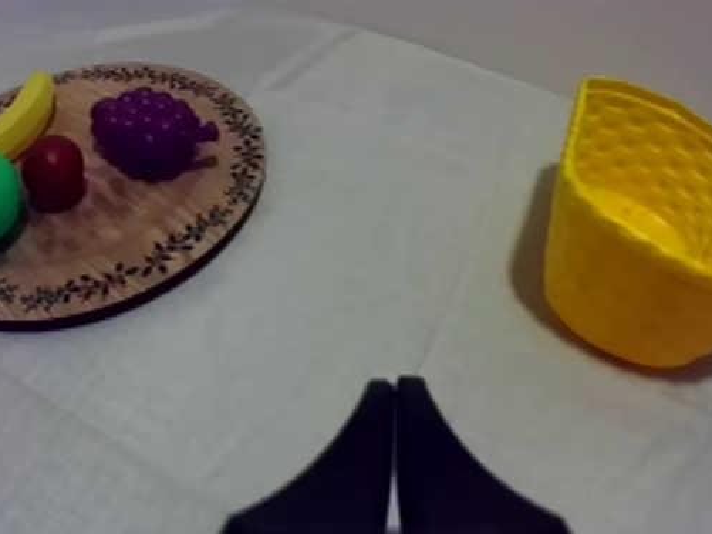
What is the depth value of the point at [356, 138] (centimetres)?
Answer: 45.4 centimetres
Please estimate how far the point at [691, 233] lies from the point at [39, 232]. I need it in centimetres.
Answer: 51.7 centimetres
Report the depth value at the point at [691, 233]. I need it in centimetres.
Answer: 42.0 centimetres
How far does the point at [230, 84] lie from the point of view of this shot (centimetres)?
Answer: 48.8 centimetres
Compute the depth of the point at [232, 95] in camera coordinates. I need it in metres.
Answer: 0.455 metres
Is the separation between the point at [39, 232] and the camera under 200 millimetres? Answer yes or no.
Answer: no
